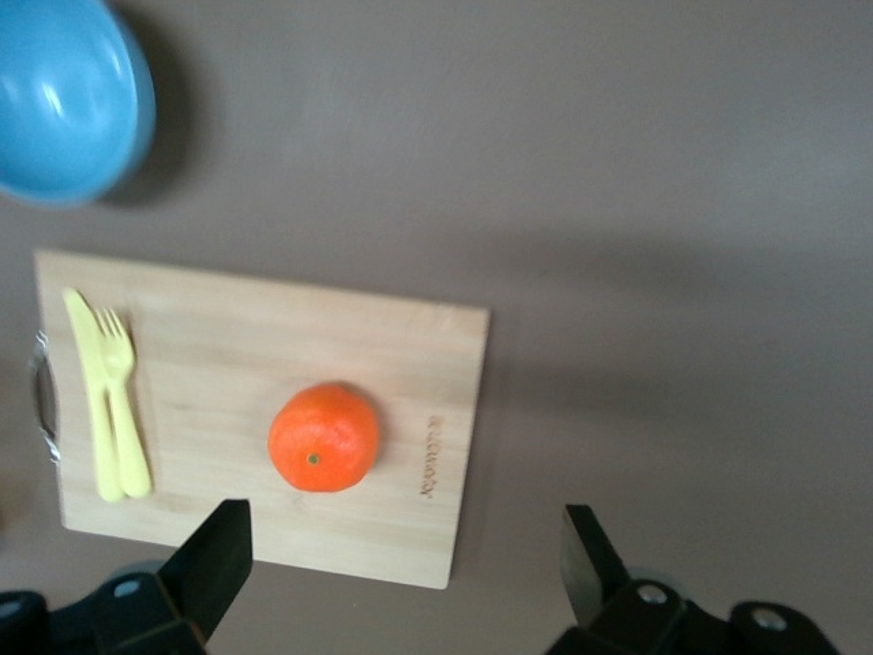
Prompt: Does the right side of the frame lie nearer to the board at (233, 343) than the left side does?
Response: no

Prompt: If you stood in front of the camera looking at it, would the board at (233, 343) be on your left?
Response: no

